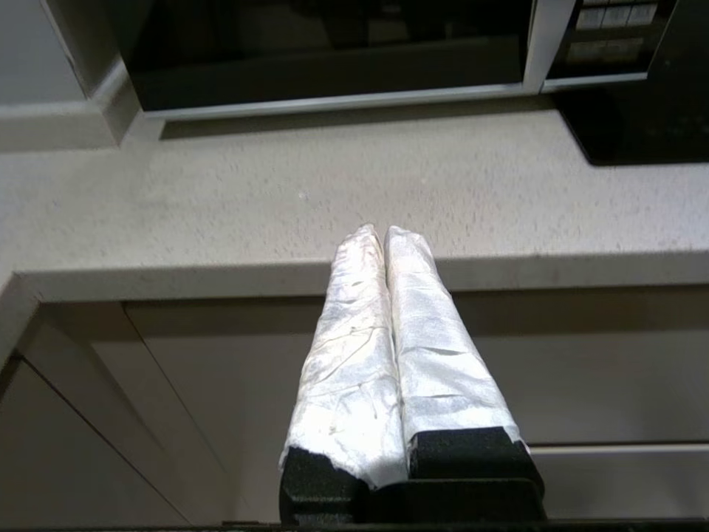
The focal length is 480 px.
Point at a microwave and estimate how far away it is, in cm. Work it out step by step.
Pixel: (227, 58)
Endpoints: (123, 59), (652, 59)
Span in the image = 652 - 123 = 529 px
True span ≈ 47.9 cm
Depth = focal length * true span / span in the image = 480 * 47.9 / 529 = 43.5 cm
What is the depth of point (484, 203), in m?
0.378
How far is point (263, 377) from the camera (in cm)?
51.1
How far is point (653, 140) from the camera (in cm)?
41.7
